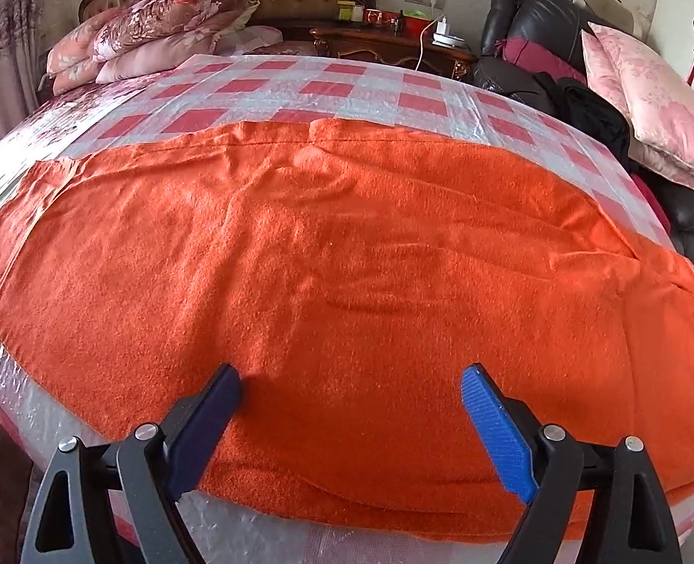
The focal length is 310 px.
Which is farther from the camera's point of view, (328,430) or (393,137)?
(393,137)

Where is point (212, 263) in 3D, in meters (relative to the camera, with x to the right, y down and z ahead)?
(-0.066, -0.009, 0.143)

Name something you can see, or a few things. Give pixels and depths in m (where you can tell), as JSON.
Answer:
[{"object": "pink-and-white checked plastic cloth", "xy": [330, 89], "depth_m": 0.316}, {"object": "pink pillow", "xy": [663, 104]}, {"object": "wooden nightstand", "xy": [390, 49], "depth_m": 0.825}]

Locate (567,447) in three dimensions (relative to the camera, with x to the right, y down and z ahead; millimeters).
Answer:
(57, 43, 57)

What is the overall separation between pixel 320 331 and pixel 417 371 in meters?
0.04

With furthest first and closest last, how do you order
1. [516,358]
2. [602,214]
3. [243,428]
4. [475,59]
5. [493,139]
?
[475,59], [493,139], [602,214], [516,358], [243,428]

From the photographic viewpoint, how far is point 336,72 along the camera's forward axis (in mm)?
367

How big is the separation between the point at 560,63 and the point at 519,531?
44.48 inches

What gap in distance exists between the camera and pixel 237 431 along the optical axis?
0.10 metres

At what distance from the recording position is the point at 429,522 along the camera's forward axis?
86 millimetres

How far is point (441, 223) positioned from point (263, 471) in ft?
0.50

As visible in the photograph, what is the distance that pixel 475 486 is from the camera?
0.09 meters

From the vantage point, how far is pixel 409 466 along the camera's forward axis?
0.10m

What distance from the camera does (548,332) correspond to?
0.13 metres

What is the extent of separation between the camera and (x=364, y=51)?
849 millimetres

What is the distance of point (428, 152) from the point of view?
188mm

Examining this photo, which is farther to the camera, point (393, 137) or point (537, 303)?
point (393, 137)

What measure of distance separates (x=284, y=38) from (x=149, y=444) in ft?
5.28
